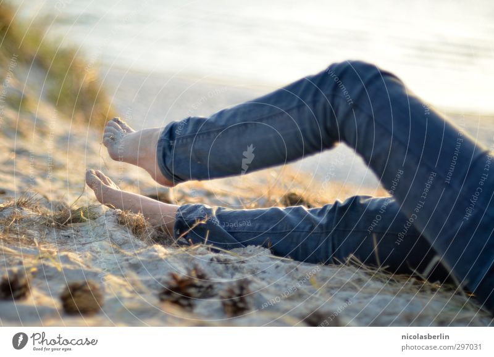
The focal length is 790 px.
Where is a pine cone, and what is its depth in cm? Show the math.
Pixel: (187, 288)
Edges: (158, 296), (210, 282)
Size in pixels = sqrt((210 - 158)^2 + (296 - 282)^2) = 54 px
Actual size: about 8.5 cm
Depth = focal length * actual size / size in pixels = 790 * 8.5 / 54 = 124.4 cm
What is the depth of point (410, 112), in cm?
120.2
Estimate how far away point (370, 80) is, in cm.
122.6
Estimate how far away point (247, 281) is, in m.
1.274
